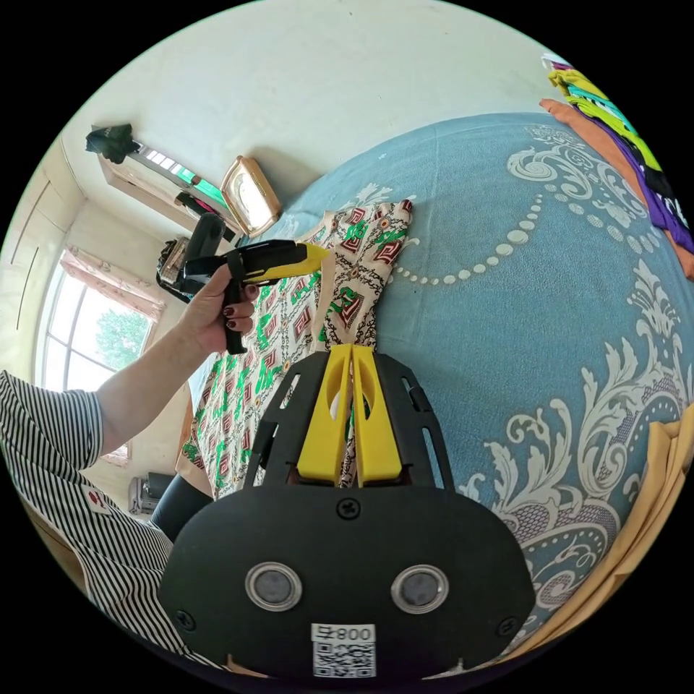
Seen from the camera, pixel (448,230) lies at a depth of 17.4 centimeters.
For pixel (406,275) versus pixel (193,457), closer to the camera is pixel (406,275).
Out of pixel (230,371) and pixel (406,277), the one further from the camera is pixel (230,371).
